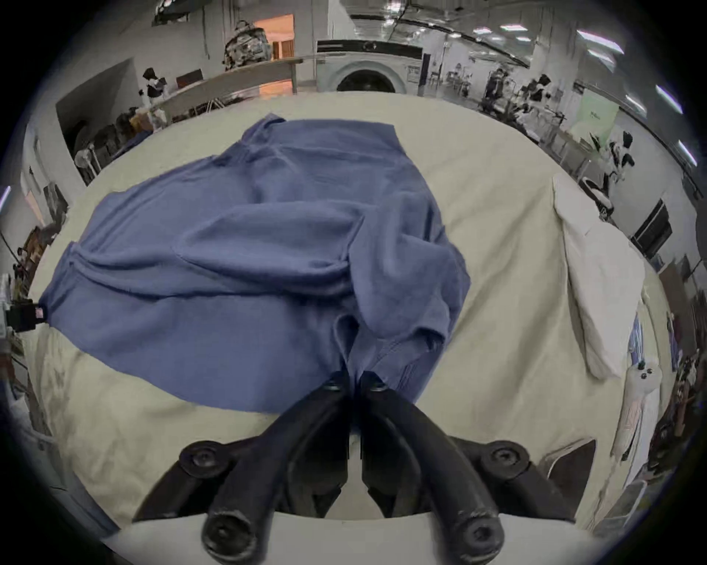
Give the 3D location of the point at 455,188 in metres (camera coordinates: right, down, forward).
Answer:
(0.113, -0.104, 0.199)

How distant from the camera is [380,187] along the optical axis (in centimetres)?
24.3

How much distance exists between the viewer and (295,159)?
0.26m

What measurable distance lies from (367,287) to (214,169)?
0.844 feet

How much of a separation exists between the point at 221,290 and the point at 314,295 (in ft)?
0.32

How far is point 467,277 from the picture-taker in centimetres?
14.3

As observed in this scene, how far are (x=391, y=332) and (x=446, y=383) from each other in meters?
0.06

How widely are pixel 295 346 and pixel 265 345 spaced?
0.091 feet

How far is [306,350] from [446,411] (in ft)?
0.38

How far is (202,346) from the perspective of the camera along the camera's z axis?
0.16 meters

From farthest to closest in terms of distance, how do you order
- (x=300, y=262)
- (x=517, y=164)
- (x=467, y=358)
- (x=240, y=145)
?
1. (x=517, y=164)
2. (x=240, y=145)
3. (x=300, y=262)
4. (x=467, y=358)

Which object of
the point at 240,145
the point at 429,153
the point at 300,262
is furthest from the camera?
the point at 429,153

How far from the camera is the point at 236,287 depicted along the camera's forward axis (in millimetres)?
186

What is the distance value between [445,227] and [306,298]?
0.14 meters

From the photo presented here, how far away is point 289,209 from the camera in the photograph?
0.649 ft

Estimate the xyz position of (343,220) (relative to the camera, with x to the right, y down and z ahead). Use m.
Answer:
(-0.010, -0.060, 0.197)

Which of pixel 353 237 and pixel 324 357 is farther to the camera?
pixel 353 237

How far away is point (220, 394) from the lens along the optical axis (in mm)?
145

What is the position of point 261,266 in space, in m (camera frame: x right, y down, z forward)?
(-0.084, -0.015, 0.180)

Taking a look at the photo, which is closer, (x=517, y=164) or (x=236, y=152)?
(x=236, y=152)

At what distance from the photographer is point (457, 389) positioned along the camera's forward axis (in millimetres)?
107

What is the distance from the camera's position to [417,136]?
27.1cm

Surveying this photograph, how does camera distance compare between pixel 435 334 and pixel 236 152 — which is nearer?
pixel 435 334
